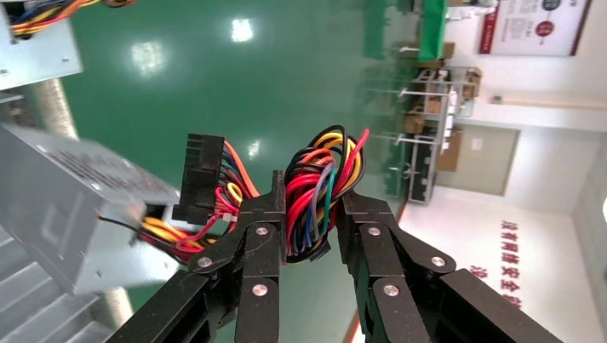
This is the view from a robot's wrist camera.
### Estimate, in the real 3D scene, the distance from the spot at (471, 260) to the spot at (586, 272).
Approx. 1.30 meters.

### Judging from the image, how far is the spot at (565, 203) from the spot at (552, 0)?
Approx. 2.76 meters.

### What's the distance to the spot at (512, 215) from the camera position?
Approx. 5.55 meters.

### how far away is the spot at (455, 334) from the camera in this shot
Approx. 0.10 meters.

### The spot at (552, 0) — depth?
Approx. 4.72 meters.

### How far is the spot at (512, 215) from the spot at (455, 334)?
Approx. 6.26 meters.

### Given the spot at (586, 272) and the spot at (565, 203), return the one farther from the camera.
The spot at (565, 203).

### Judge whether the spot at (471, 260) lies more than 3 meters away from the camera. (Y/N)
Y.

